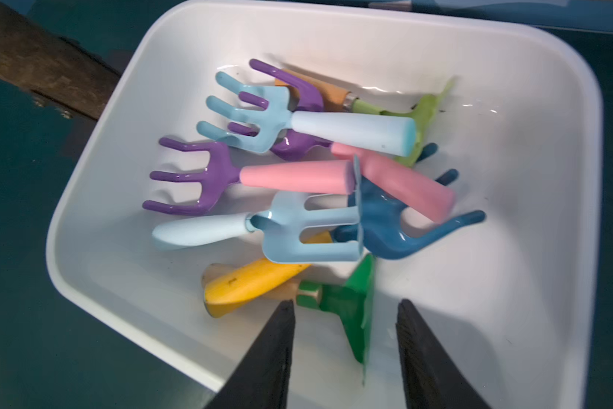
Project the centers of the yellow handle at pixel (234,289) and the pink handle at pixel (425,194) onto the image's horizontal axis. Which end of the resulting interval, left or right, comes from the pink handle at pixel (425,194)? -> Right.
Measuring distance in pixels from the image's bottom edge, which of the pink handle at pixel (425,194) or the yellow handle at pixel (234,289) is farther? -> The pink handle.
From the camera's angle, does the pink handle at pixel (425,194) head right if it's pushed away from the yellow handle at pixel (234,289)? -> Yes.
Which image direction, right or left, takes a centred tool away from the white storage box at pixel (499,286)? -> Left.
